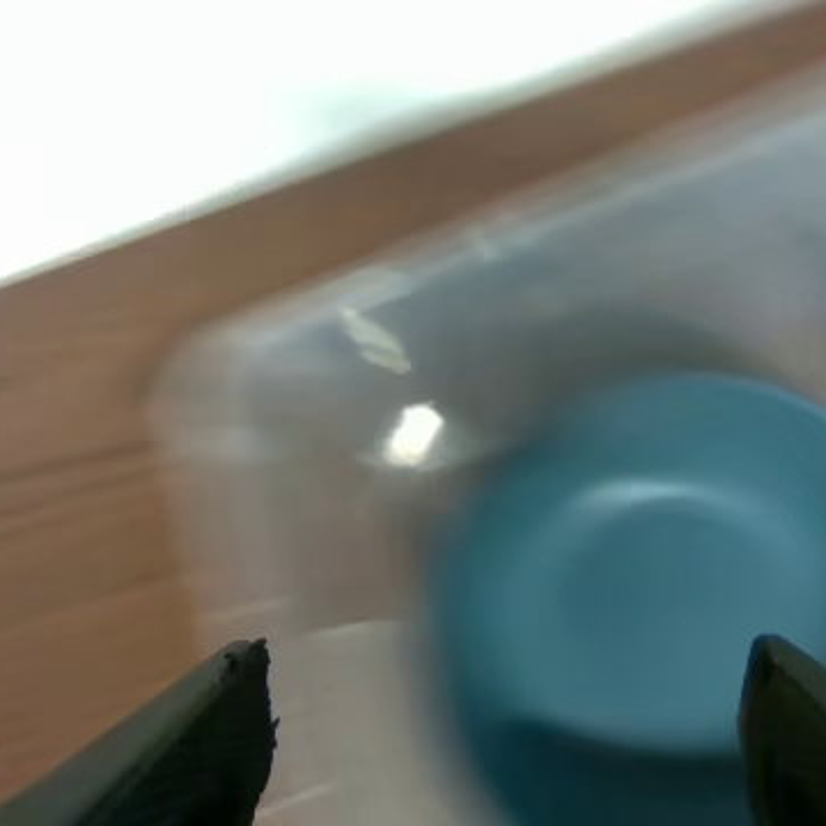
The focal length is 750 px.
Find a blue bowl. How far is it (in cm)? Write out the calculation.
Pixel: (700, 519)
Opposite edges: (614, 391), (738, 744)
Size in pixels = √((738 − 614)² + (744 − 391)²) = 374 px
Actual size ≈ 16.2 cm
Depth = focal length × actual size / size in pixels = 750 × 16.2 / 374 = 32.5 cm
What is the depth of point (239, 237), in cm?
44.8
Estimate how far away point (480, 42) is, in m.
0.385
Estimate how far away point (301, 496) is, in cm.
38.0
